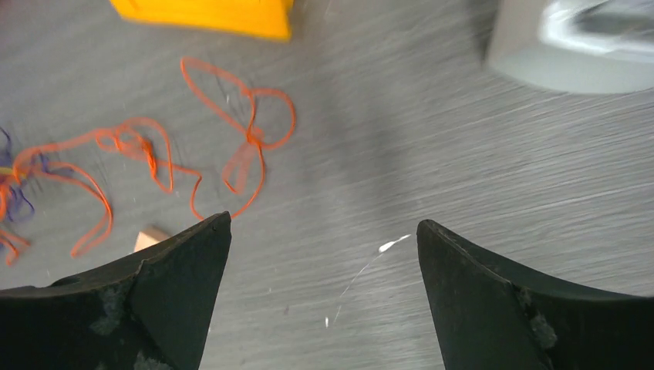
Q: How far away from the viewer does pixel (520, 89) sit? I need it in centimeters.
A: Approximately 21.1 cm.
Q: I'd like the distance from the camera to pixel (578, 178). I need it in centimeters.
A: It's roughly 21.6 cm from the lens.
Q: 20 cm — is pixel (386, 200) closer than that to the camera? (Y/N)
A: N
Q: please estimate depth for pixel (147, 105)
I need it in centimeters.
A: Approximately 26.6 cm.
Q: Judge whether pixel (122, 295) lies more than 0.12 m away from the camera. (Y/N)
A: N
